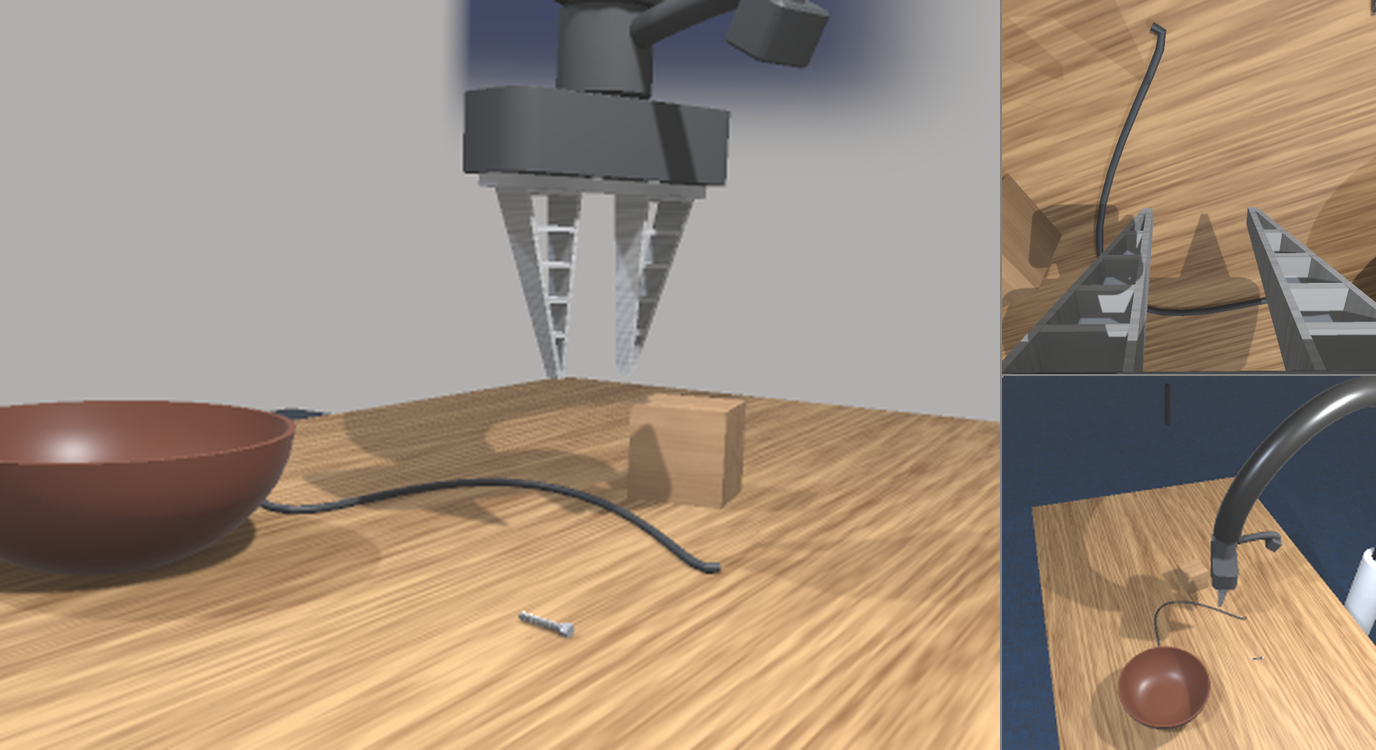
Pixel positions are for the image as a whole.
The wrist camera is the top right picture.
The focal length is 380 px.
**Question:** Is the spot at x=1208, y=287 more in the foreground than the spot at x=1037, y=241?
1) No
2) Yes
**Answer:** 1) No

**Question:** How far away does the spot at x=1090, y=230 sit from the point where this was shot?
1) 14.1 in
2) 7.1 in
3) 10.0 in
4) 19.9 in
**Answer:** 3) 10.0 in

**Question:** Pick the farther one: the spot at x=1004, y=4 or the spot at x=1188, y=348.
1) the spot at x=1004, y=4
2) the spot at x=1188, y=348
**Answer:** 2) the spot at x=1188, y=348

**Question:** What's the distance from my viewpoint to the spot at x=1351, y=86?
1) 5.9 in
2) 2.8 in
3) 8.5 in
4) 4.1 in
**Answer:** 3) 8.5 in

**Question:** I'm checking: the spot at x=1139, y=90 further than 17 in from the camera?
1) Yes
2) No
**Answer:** 2) No

